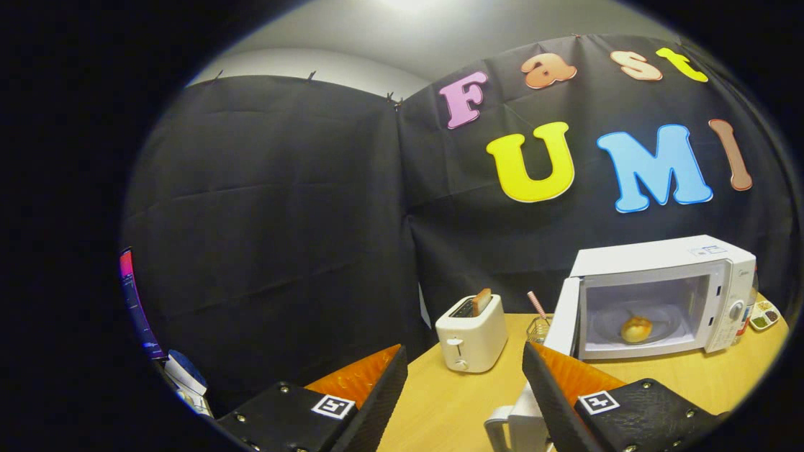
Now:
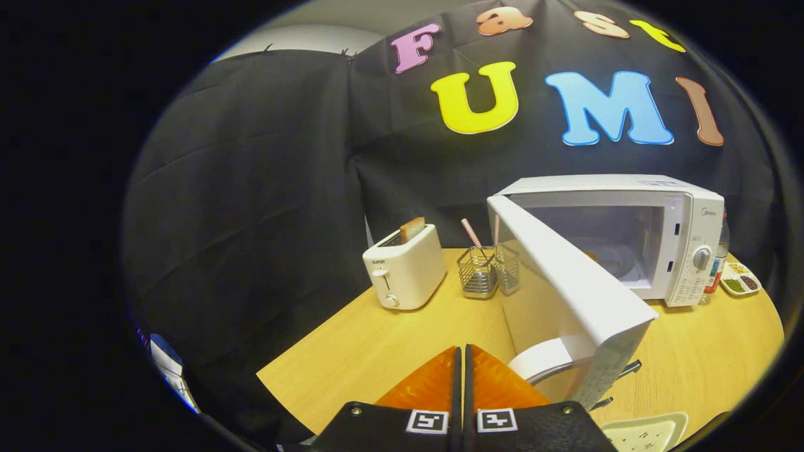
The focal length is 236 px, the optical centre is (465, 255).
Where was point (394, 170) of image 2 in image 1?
[451, 232]
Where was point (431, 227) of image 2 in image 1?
[497, 298]
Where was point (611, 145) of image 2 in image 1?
[659, 209]
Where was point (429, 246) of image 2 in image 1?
[496, 316]
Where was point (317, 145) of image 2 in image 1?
[373, 201]
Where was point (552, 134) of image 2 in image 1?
[605, 202]
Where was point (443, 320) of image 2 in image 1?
[513, 382]
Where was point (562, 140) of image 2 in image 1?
[615, 208]
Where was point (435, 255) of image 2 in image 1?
[500, 323]
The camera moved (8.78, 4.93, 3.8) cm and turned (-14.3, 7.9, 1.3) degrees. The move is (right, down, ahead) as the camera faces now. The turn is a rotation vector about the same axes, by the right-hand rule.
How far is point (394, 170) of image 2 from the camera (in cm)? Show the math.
Same point in image 1: (451, 232)
Lens distortion: too large to triangulate
Depth ≈ 82.3 cm
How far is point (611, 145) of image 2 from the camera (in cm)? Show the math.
Same point in image 1: (659, 209)
Lens distortion: too large to triangulate
Depth ≈ 51.3 cm
